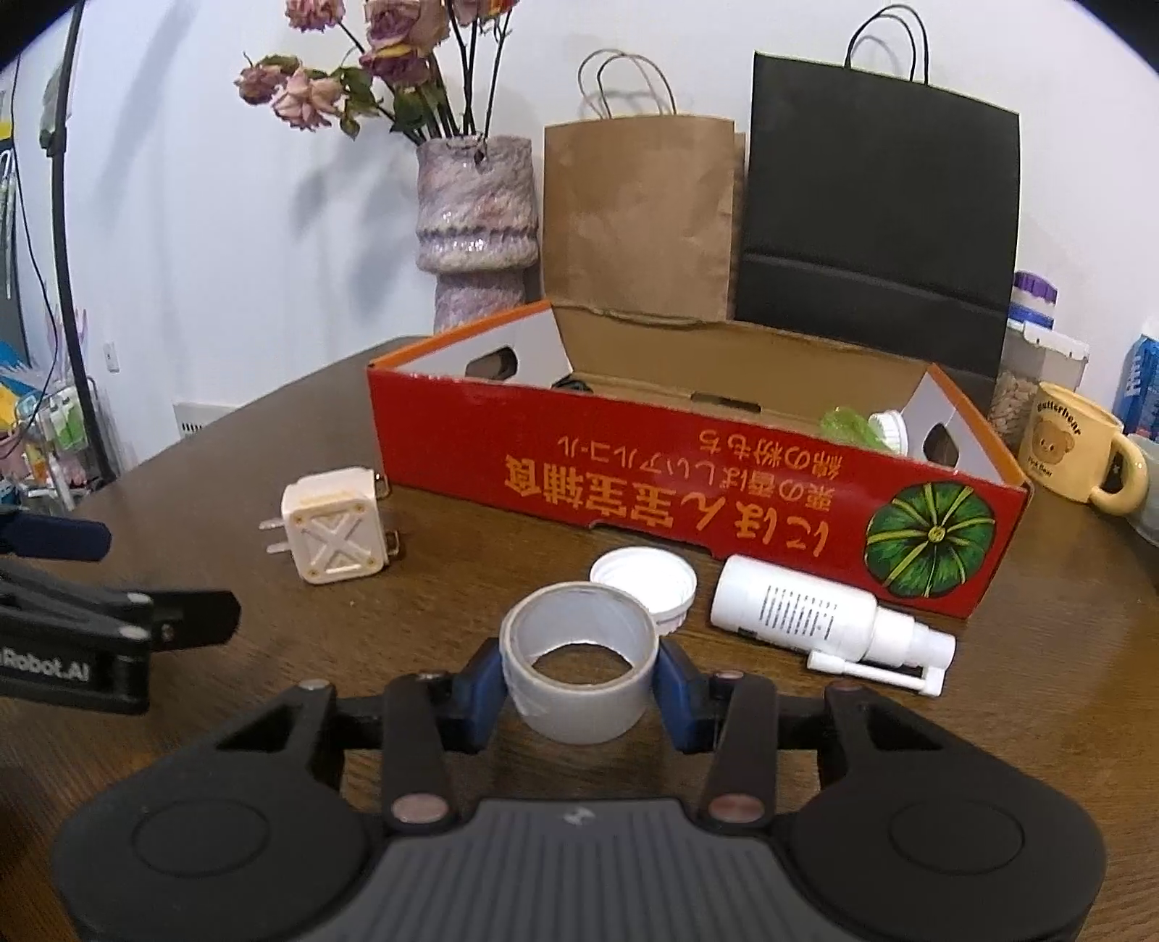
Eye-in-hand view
How wide is the tape roll, so I know how far to open the claw?
Answer: Approximately 3.7 cm.
From this vantage point, how far off is the white bottle near (834, 622)?
Answer: Approximately 17.5 cm.
How far into the scene is the tape roll, counting from the camera?
Answer: Approximately 15.6 cm.
Range to the red cardboard box?
Answer: Approximately 21.6 cm.
